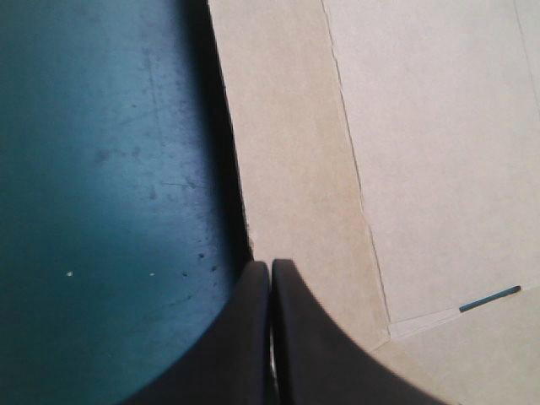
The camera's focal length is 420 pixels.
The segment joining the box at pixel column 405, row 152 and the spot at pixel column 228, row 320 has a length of 9.6 inches.
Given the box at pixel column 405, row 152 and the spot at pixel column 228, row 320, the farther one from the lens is the box at pixel column 405, row 152.
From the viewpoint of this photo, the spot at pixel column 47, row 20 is 9.0 inches away.
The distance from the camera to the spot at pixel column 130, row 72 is 9.4 inches.
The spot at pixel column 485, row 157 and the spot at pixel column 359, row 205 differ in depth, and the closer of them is the spot at pixel column 359, row 205.
